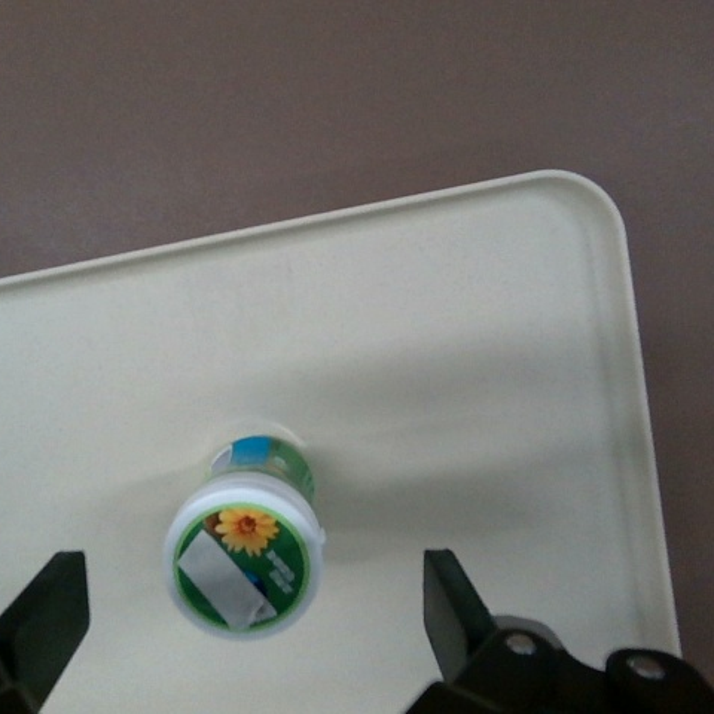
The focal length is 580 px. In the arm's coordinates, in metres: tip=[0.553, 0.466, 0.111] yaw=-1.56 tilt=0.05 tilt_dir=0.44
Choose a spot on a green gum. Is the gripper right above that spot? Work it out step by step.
Green gum: at (244, 558)
Spot straight below the gripper: (267, 508)
Offset right in the picture ≈ -0.008 m
Offset up in the picture ≈ -0.018 m
Picture right, in the arm's axes = (cos(yaw), sin(yaw)) = (cos(-1.56), sin(-1.56)) = (0.011, -1.000)
Picture up, in the arm's axes = (-sin(yaw), cos(yaw)) = (1.000, 0.011)
Move = offset right × picture right + offset up × picture up = -0.008 × (0.011, -1.000) + (-0.018) × (1.000, 0.011) = (-0.018, 0.008) m
New position = tip + move = (0.553, 0.466) + (-0.018, 0.008) = (0.535, 0.474) m
Length of the move = √((-0.018)² + 0.008²) = 0.01970 m
Lined up (within 0.02 m)? 0.01970 < 0.02, so yes
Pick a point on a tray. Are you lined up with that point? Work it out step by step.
Tray: at (479, 372)
Spot straight below the gripper: (267, 508)
Offset right in the picture ≈ 0.094 m
Offset up in the picture ≈ 0.035 m
Picture right, in the arm's axes = (cos(yaw), sin(yaw)) = (cos(-1.56), sin(-1.56)) = (0.011, -1.000)
Picture up, in the arm's axes = (-sin(yaw), cos(yaw)) = (1.000, 0.011)
Move = offset right × picture right + offset up × picture up = 0.094 × (0.011, -1.000) + 0.035 × (1.000, 0.011) = (0.036, -0.094) m
New position = tip + move = (0.553, 0.466) + (0.036, -0.094) = (0.589, 0.372) m
Length of the move = √(0.036² + (-0.094)²) = 0.101 m
Lined up (within 0.02 m)? 0.101 ≥ 0.02, so no
